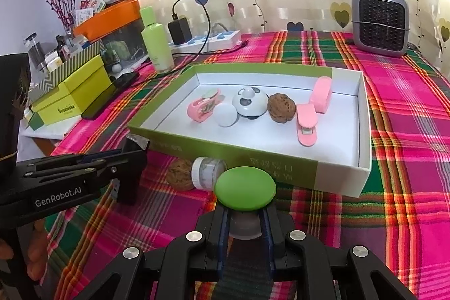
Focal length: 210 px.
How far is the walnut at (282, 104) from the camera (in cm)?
21.7
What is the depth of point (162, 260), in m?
0.066
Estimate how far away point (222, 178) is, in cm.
11.6
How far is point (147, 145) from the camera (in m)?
0.182
